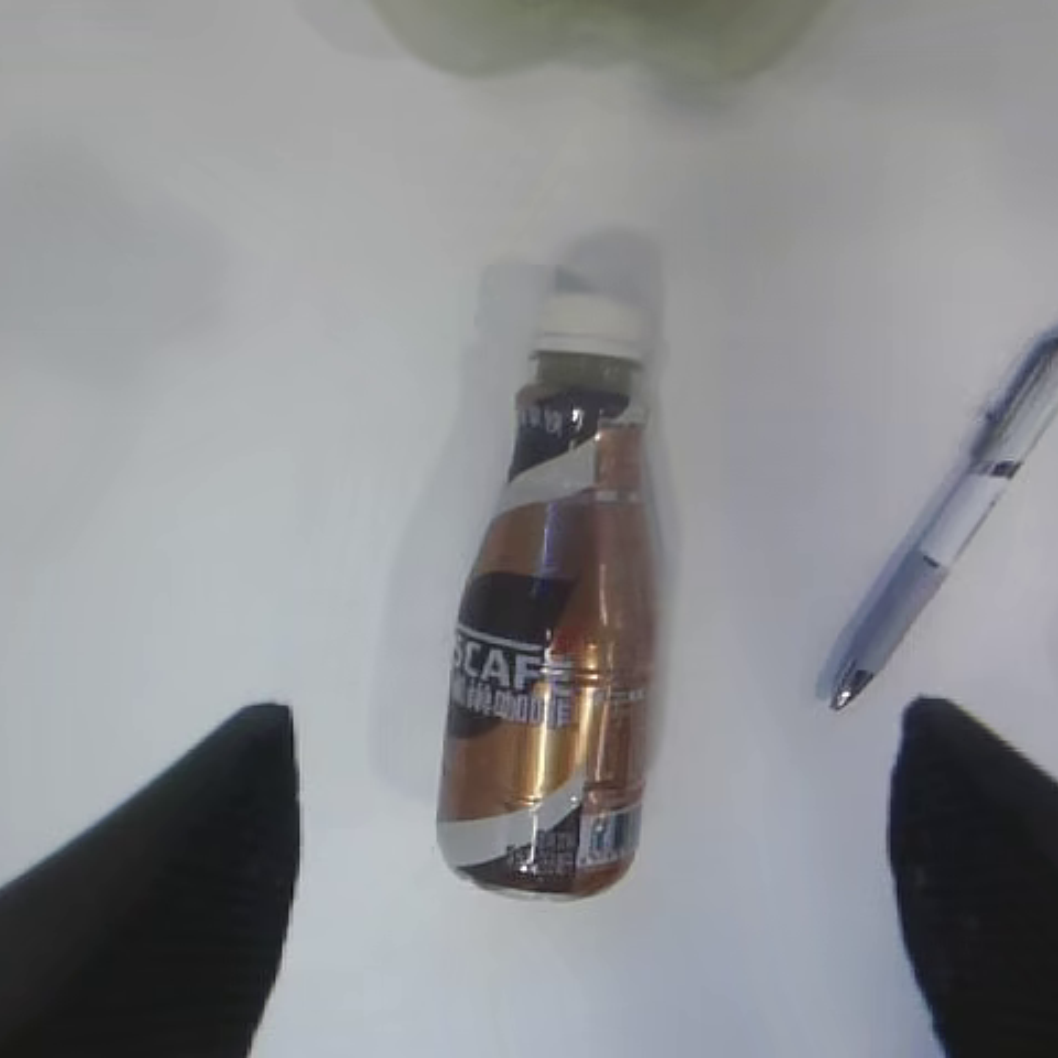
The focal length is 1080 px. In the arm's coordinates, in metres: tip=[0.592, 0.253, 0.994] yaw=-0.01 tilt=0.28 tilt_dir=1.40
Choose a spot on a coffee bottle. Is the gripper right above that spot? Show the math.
Coffee bottle: at (556, 664)
Where the gripper would land: (559, 553)
Gap right in the picture: about -0.001 m
Gap up in the picture: about -0.028 m
Picture right, in the arm's axes = (cos(yaw), sin(yaw)) = (cos(-0.01), sin(-0.01)) = (1.000, -0.010)
Picture up, in the arm's axes = (-sin(yaw), cos(yaw)) = (0.010, 1.000)
Move = gap right * picture right + gap up * picture up = -0.001 * (1.000, -0.010) + (-0.028) * (0.010, 1.000) = (-0.001, -0.028) m
Goal = tip + move = (0.592, 0.253) + (-0.001, -0.028) = (0.591, 0.225) m
Distance to move = sqrt((-0.001)^2 + (-0.028)^2) = 0.028 m
Lined up (within 0.02 m)? 0.028 >= 0.02, so no
